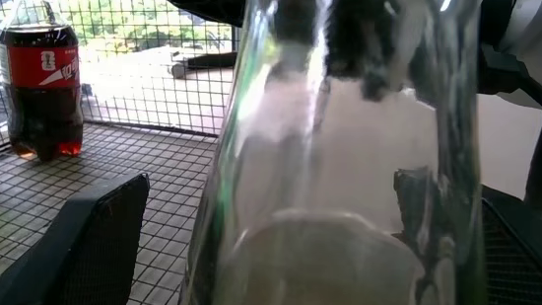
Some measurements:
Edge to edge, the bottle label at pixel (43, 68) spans 3.3cm.
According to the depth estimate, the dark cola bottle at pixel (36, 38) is 31.7cm from the camera.
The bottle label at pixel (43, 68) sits 32.3cm from the camera.
